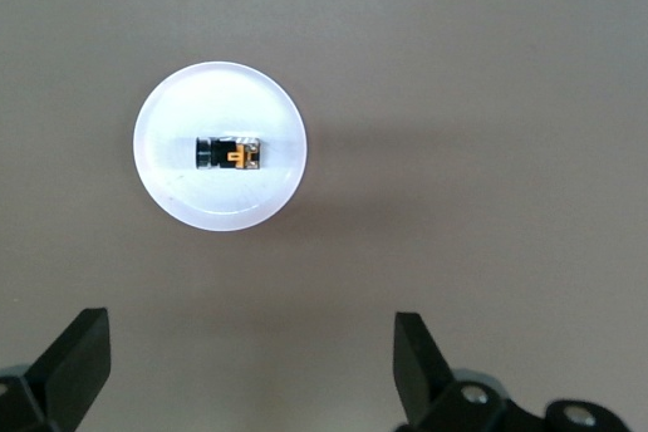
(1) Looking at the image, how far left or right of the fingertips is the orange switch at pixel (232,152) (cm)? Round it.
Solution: Estimate: 4 cm left.
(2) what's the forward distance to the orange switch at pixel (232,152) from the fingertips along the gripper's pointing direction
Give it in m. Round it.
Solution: Looks like 0.35 m.
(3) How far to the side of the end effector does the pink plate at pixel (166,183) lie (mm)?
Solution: Roughly 121 mm left.
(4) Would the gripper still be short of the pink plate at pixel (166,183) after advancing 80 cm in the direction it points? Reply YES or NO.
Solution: NO.
